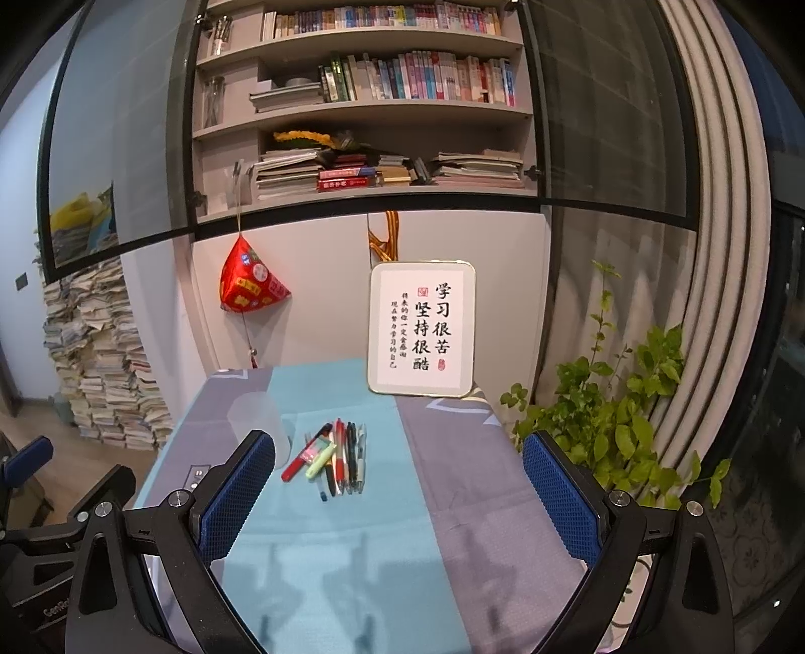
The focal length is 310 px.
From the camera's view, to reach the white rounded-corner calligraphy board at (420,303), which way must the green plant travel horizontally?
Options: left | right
left
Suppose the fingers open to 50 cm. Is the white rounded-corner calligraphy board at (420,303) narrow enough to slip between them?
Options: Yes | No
Yes
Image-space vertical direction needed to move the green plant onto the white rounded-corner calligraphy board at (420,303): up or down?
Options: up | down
up
